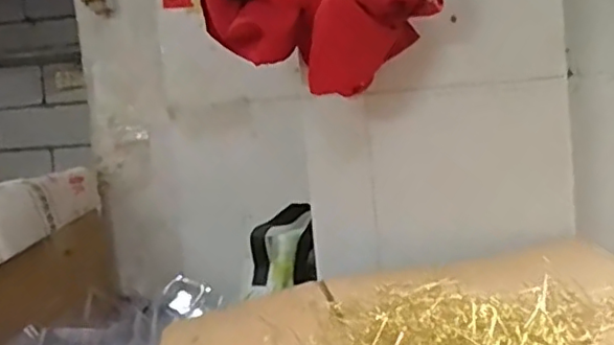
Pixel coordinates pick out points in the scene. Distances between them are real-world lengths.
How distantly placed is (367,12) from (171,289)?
576mm

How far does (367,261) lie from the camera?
2.878ft

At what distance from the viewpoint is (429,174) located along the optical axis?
0.847 metres

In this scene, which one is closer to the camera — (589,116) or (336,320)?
(336,320)

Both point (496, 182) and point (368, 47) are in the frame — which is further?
point (496, 182)

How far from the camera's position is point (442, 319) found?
2.008 ft

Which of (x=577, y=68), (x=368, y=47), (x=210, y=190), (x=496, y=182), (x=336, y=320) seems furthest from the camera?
(x=210, y=190)

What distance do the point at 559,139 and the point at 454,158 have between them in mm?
134

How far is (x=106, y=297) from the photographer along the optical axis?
1.006 metres

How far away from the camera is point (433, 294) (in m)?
0.684

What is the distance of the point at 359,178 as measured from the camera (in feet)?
2.863

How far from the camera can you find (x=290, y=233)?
93.3 centimetres

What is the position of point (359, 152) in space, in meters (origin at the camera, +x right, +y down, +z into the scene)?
(0.070, -0.027, 0.867)

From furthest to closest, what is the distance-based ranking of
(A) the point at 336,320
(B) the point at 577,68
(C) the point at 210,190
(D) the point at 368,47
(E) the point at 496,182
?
(C) the point at 210,190 → (B) the point at 577,68 → (E) the point at 496,182 → (D) the point at 368,47 → (A) the point at 336,320

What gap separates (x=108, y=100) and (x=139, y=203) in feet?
0.578

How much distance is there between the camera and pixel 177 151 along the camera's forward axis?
1097 mm

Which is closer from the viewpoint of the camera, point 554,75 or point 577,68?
point 554,75

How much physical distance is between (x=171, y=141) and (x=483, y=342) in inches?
27.25

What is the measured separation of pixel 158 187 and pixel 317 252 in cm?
34.8

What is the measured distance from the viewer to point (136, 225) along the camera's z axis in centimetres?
112.6

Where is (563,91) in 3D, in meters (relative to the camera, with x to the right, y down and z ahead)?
(0.324, -0.102, 0.799)

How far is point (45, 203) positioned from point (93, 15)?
0.316m

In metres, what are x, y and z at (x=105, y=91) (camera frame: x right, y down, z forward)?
(-0.327, -0.133, 1.095)
